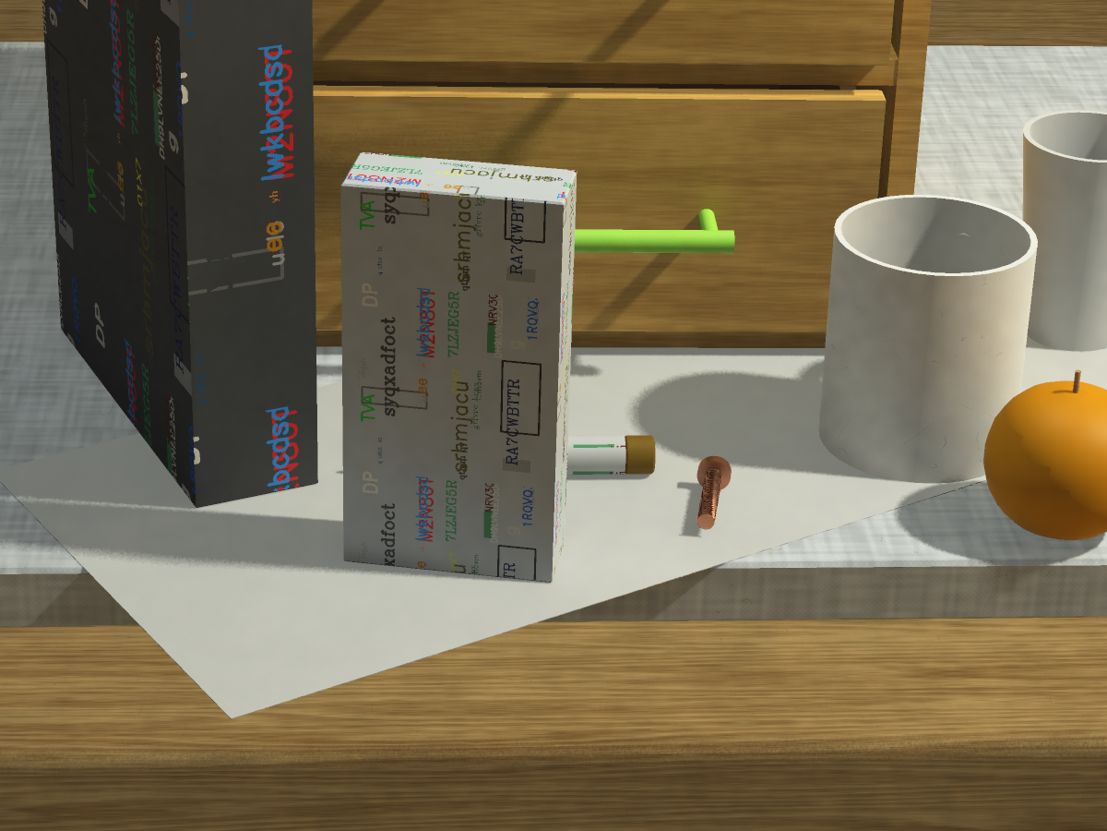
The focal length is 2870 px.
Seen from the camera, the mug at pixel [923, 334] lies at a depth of 1.27 m.
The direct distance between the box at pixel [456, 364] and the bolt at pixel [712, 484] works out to 0.16 m.
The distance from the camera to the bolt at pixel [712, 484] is 1.28 m.
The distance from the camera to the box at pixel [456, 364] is 1.18 m.
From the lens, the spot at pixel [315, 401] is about 1.27 m away.
